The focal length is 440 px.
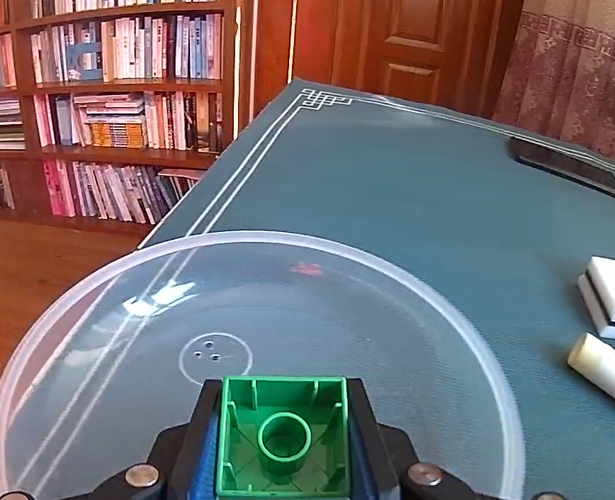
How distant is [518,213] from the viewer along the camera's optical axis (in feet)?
1.254

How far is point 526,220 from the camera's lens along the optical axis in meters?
0.374

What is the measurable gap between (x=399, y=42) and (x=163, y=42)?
729 mm

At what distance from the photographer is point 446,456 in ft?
0.551

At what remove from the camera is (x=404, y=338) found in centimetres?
22.0

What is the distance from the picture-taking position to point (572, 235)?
1.190ft

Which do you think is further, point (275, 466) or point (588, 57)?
point (588, 57)

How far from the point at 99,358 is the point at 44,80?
151.0cm

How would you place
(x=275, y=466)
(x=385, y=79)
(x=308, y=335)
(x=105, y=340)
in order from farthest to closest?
(x=385, y=79) → (x=308, y=335) → (x=105, y=340) → (x=275, y=466)

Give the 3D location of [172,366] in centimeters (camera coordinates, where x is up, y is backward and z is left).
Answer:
(-5.8, -20.8, 6.8)

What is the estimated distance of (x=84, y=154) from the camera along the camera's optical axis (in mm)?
1393

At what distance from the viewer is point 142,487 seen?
7.0 centimetres

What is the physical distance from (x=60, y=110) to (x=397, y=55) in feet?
3.844

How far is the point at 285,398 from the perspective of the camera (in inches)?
4.53

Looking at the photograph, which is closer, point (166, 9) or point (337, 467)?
point (337, 467)

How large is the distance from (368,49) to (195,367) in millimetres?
1278

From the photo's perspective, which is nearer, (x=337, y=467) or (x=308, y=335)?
(x=337, y=467)

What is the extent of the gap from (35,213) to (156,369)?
5.689 ft

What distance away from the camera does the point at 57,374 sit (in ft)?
0.583

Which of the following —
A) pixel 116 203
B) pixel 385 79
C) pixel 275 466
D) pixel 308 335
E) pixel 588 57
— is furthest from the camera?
pixel 116 203

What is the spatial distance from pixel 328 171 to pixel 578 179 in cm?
32.6

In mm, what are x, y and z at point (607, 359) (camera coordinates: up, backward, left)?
(-62, -211, -182)

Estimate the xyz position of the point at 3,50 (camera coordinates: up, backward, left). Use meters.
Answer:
(0.769, -1.197, 1.098)
